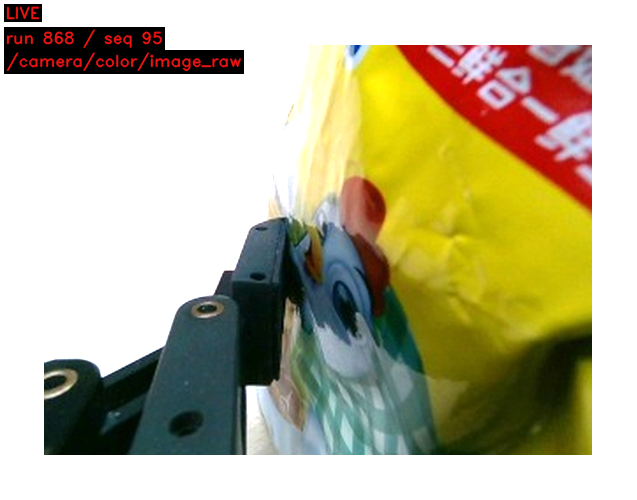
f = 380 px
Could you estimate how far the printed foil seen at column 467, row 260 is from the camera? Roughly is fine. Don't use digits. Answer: Forty-nine millimetres.
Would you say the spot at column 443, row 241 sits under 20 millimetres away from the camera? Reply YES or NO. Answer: NO.
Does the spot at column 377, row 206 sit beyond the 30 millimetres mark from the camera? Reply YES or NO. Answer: YES.
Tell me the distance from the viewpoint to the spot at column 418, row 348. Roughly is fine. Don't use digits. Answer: Fifty-six millimetres.
